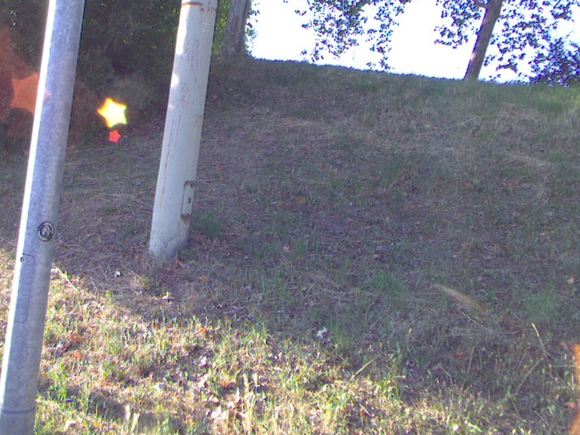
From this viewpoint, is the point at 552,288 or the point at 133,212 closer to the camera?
the point at 552,288

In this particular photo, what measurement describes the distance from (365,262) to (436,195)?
6.96 ft

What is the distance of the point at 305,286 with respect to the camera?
529 cm

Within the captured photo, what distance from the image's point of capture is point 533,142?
935 centimetres

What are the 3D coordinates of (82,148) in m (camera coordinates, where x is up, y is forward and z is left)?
(1.01, 9.07, 3.16)

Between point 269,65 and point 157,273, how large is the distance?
29.7 ft

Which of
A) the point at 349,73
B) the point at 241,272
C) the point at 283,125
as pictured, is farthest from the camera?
the point at 349,73

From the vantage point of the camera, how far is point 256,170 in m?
8.00

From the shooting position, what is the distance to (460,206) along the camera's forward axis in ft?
24.0

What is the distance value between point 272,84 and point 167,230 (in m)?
7.17

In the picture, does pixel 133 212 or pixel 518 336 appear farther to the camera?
pixel 133 212

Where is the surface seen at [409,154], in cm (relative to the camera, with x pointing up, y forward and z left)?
(82, 864, -159)

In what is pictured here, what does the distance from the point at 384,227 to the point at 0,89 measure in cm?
605

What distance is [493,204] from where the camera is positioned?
744 centimetres

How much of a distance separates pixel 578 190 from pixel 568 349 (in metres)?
3.76

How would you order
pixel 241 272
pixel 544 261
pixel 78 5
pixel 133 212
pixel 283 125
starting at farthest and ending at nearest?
1. pixel 283 125
2. pixel 133 212
3. pixel 544 261
4. pixel 241 272
5. pixel 78 5

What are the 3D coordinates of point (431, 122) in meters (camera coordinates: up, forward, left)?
(1.46, 10.11, -2.19)

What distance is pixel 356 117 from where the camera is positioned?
10397 millimetres

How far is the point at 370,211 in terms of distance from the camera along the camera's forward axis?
699cm

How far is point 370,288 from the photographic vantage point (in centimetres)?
533

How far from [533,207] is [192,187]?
396 centimetres

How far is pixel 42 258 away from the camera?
18.6 ft
